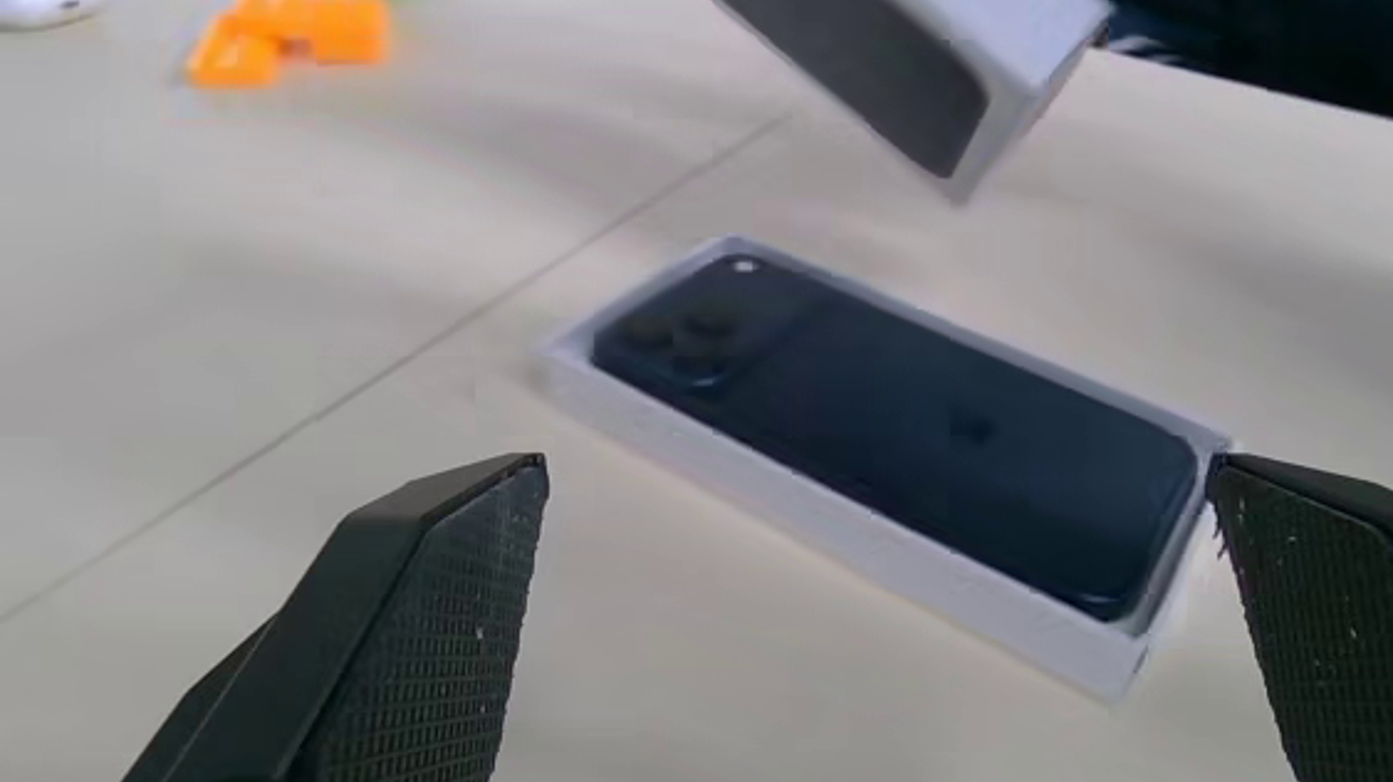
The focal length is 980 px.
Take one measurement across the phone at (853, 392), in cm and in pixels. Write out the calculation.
True size ≈ 15.4 cm
Endpoints: (653, 297), (1167, 541)
Size in the image = sqrt((1167 - 653)^2 + (541 - 297)^2) = 569 px
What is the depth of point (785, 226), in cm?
36.7
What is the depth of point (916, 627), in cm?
22.5
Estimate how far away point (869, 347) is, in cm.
27.5
